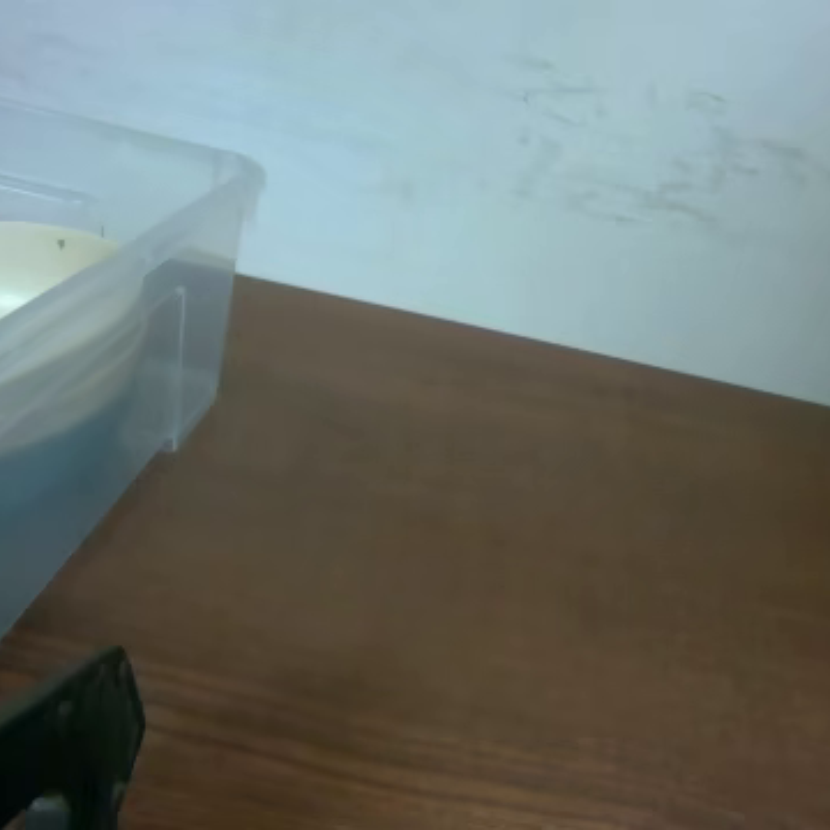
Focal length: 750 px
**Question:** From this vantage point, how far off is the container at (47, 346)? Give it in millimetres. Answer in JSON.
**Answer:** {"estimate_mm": 243}

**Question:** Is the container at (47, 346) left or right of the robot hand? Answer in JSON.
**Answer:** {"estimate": "left"}

